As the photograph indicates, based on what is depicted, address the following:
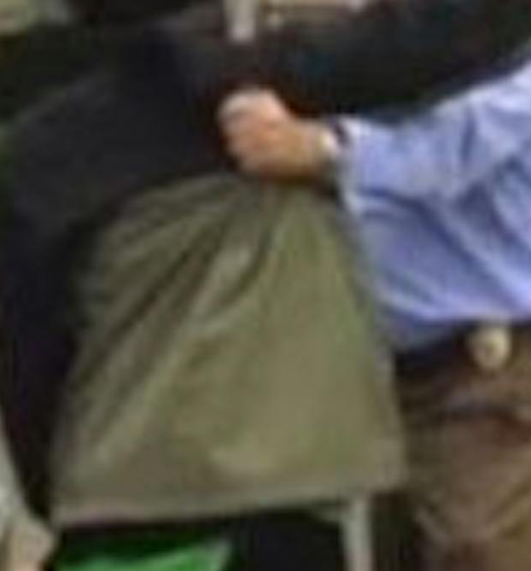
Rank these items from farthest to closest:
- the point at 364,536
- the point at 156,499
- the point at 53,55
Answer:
the point at 53,55 → the point at 364,536 → the point at 156,499

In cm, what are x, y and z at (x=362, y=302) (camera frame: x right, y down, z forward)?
(12, 2, 514)

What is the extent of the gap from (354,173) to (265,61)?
0.62ft

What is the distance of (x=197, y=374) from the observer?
5008 mm

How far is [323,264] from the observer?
16.7ft

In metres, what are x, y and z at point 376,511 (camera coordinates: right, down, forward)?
(0.15, 0.31, 5.84)

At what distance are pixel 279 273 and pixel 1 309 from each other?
0.34 metres

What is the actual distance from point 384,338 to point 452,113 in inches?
11.8

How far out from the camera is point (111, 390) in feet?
16.6

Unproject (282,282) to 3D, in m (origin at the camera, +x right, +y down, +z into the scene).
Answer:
(0.02, 0.00, 5.06)

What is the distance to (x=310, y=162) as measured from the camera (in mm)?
5072

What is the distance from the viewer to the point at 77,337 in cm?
507

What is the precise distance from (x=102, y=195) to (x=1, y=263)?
0.16 meters

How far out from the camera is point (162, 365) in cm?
502

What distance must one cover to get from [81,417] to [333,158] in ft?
1.44

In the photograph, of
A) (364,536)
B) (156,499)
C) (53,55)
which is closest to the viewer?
(156,499)

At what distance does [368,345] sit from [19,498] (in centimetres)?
102

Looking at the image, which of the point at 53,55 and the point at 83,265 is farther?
the point at 53,55

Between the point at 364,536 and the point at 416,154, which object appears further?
the point at 364,536

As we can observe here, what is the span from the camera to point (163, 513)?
502 centimetres

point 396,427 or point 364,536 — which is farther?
point 364,536

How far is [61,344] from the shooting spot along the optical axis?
5.08 meters

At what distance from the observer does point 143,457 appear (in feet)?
16.5
